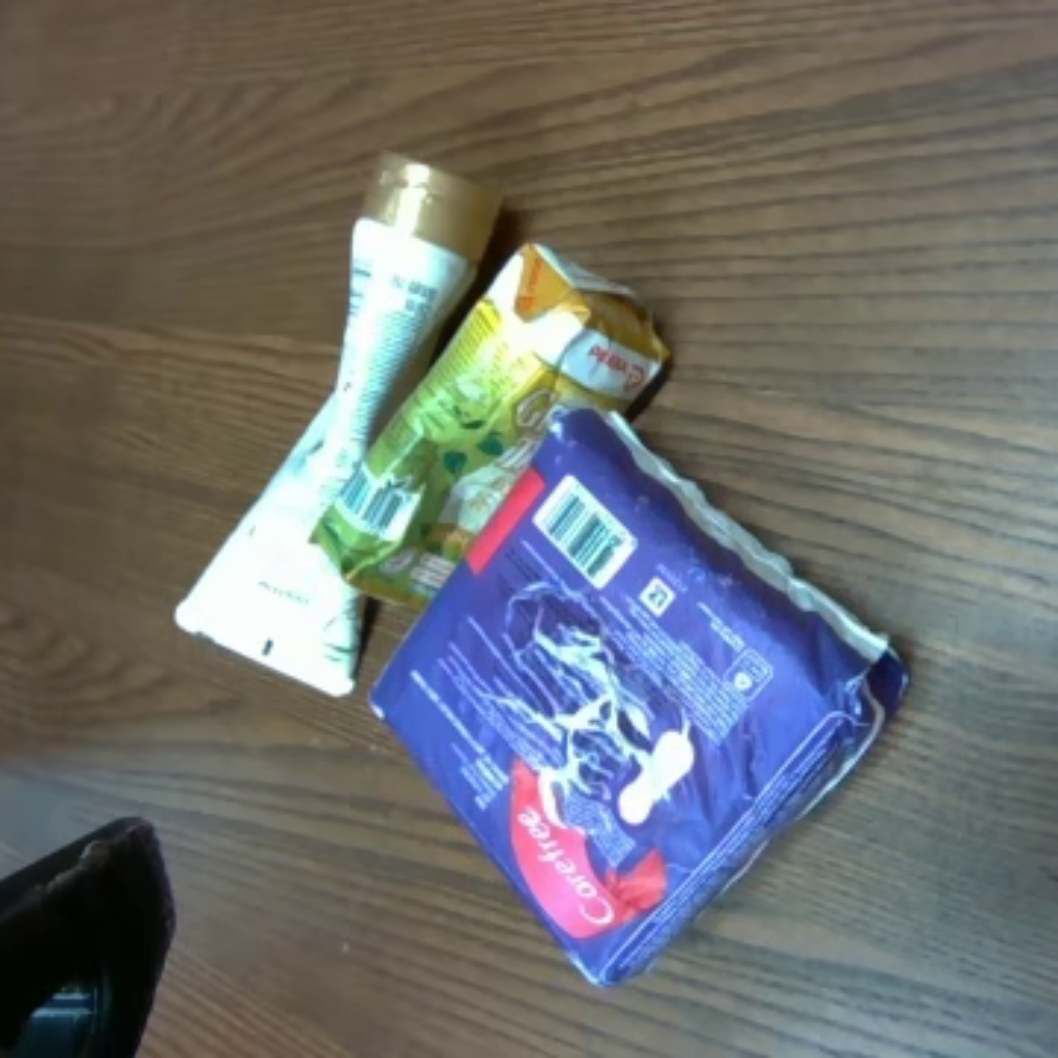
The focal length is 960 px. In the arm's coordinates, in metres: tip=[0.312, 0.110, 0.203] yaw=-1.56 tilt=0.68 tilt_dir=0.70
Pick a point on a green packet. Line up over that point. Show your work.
Green packet: at (556, 348)
Going straight down, the gripper lands at: (952, 690)
Error right in the picture ≈ -0.109 m
Error up in the picture ≈ 0.105 m
Picture right, in the arm's axes = (cos(yaw), sin(yaw)) = (cos(-1.56), sin(-1.56)) = (0.011, -1.000)
Picture up, in the arm's axes = (-sin(yaw), cos(yaw)) = (1.000, 0.011)
Move = error right * picture right + error up * picture up = -0.109 * (0.011, -1.000) + 0.105 * (1.000, 0.011) = (0.104, 0.110) m
Goal = tip + move = (0.312, 0.110) + (0.104, 0.110) = (0.416, 0.220) m
Length of the move = sqrt(0.104^2 + 0.110^2) = 0.151 m
Lined up before the move (within 0.02 m)? 0.151 >= 0.02, so no
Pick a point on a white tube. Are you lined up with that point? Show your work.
White tube: at (274, 606)
Going straight down, the gripper lands at: (952, 690)
Error right in the picture ≈ -0.243 m
Error up in the picture ≈ 0.023 m
Picture right, in the arm's axes = (cos(yaw), sin(yaw)) = (cos(-1.56), sin(-1.56)) = (0.011, -1.000)
Picture up, in the arm's axes = (-sin(yaw), cos(yaw)) = (1.000, 0.011)
Move = error right * picture right + error up * picture up = -0.243 * (0.011, -1.000) + 0.023 * (1.000, 0.011) = (0.020, 0.243) m
Goal = tip + move = (0.312, 0.110) + (0.020, 0.243) = (0.332, 0.353) m
Length of the move = sqrt(0.020^2 + 0.243^2) = 0.244 m
Lined up (within 0.02 m)? 0.244 >= 0.02, so no
